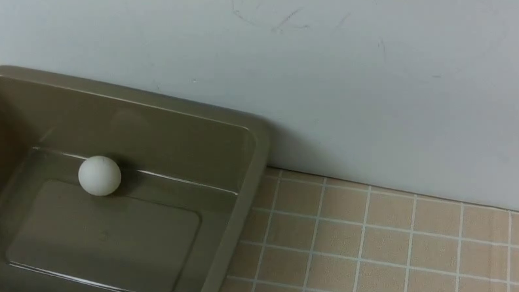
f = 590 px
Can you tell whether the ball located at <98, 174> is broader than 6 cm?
no

